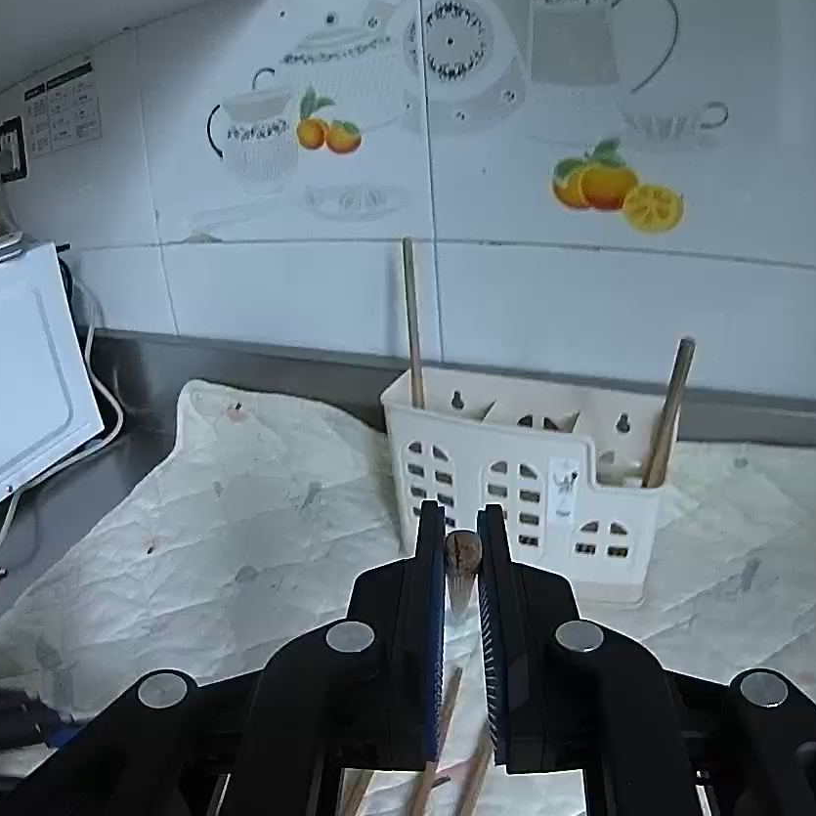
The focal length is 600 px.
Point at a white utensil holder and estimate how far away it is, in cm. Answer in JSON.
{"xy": [554, 453], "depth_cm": 36.2}
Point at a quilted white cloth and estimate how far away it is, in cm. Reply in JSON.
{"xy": [815, 568], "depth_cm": 40.0}
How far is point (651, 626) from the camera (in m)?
0.38
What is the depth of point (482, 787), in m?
0.28
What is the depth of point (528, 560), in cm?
40.7
